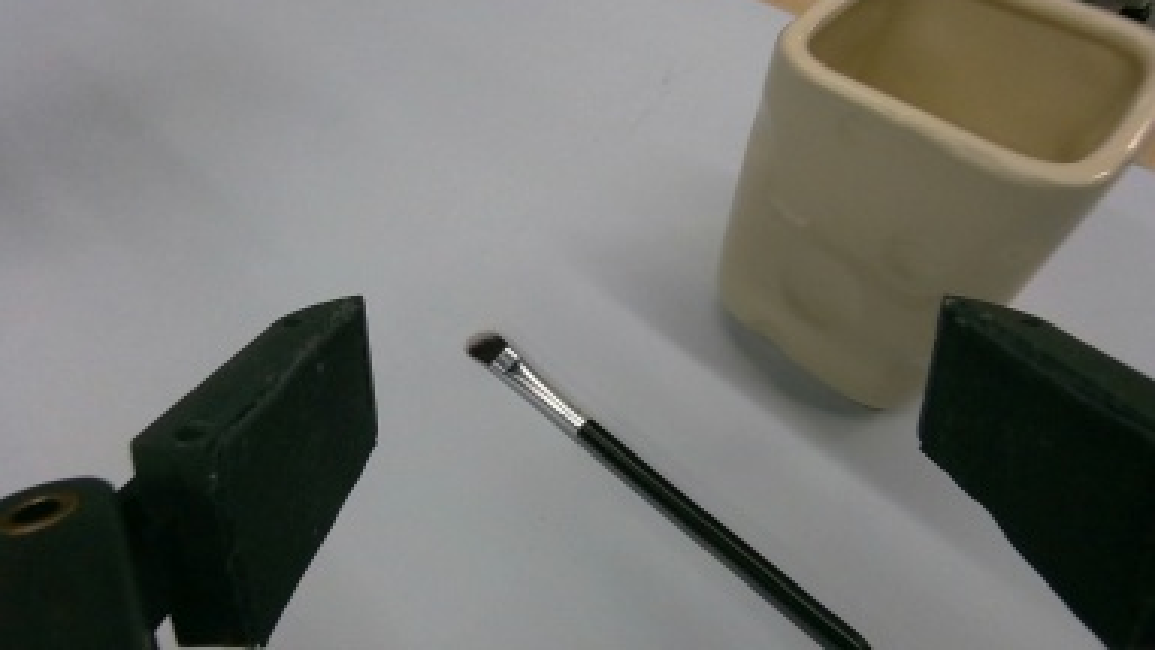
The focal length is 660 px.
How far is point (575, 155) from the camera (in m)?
0.294
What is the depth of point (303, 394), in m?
0.075
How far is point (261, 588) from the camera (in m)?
0.066
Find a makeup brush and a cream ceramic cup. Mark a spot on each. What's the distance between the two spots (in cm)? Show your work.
Makeup brush: at (660, 497), depth ≈ 19.8 cm
Cream ceramic cup: at (917, 164), depth ≈ 14.6 cm
Difference in the image plane ≈ 10.4 cm
Depth difference = 19.8 − 14.6 = 5.2 cm
Total distance = √(difference in the image plane² + depth difference²) = √(10.4² + 5.2²) = 11.6 cm
